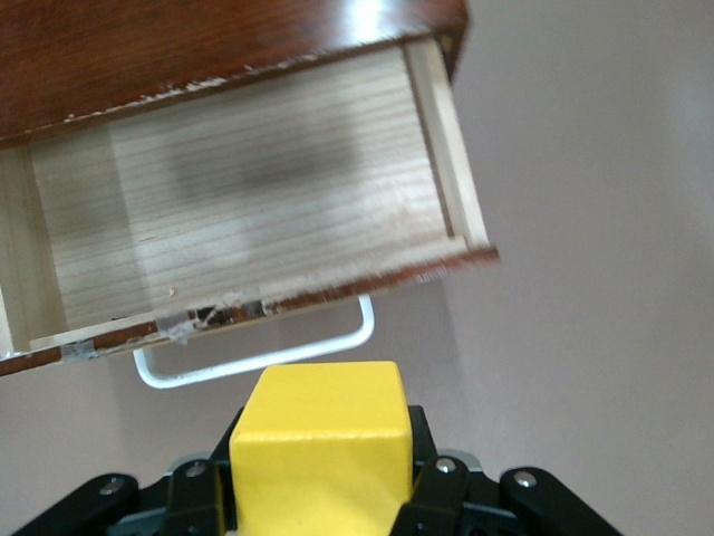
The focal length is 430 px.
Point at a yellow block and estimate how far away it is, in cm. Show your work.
Location: (320, 440)
Endpoints: (230, 448), (411, 448)
Size in pixels = 411 - 230 = 181 px
Real size: about 4.8 cm
Distance = focal length * real size / size in pixels = 430 * 4.8 / 181 = 11.4 cm
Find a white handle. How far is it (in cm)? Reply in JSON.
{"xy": [157, 380], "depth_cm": 29.1}
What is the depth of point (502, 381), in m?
0.42
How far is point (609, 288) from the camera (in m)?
0.42
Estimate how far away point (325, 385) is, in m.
0.14
